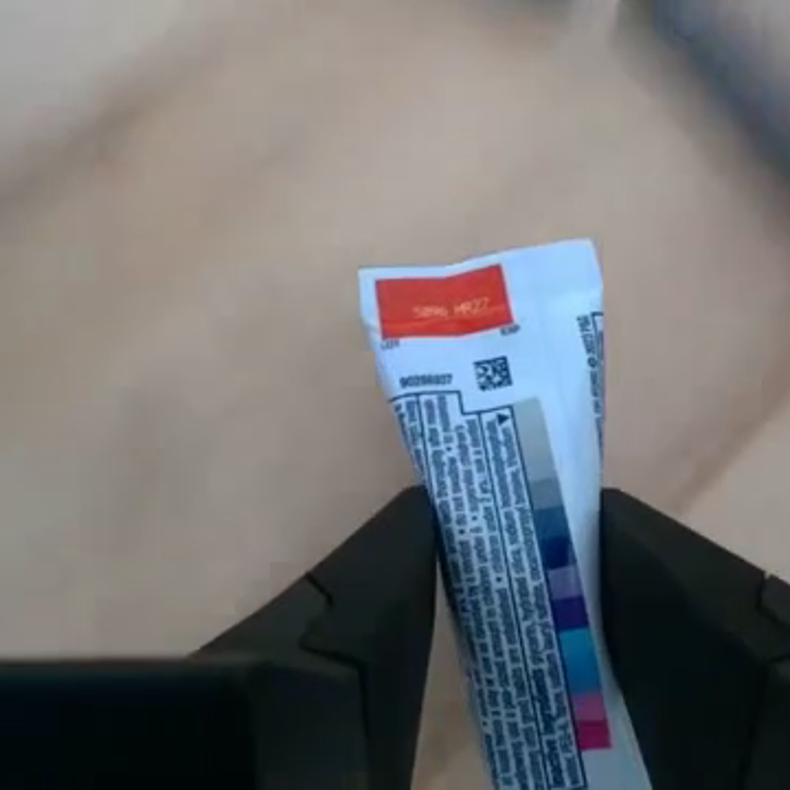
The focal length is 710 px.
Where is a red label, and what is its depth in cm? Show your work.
Pixel: (446, 301)
Opposite edges: (377, 314), (508, 296)
Size in pixels = √((508 - 377)² + (314 - 296)²) = 132 px
Actual size ≈ 1.8 cm
Depth = focal length × actual size / size in pixels = 710 × 1.8 / 132 = 9.7 cm
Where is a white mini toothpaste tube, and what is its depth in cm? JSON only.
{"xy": [490, 418], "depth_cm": 9.5}
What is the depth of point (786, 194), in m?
0.154
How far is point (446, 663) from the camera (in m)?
0.123
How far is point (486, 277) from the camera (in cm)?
9.9
